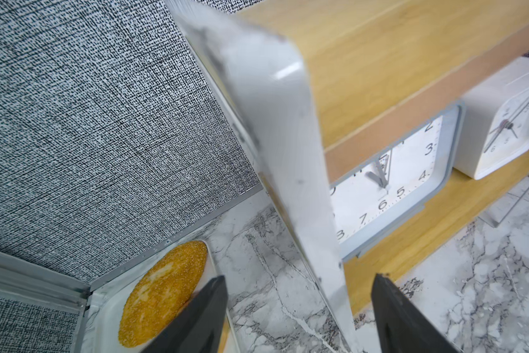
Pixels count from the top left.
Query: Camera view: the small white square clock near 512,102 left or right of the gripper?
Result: right
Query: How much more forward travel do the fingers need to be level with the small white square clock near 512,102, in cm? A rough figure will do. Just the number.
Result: 11
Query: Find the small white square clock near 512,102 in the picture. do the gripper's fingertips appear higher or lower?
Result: lower
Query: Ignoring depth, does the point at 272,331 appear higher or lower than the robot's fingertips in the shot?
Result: lower
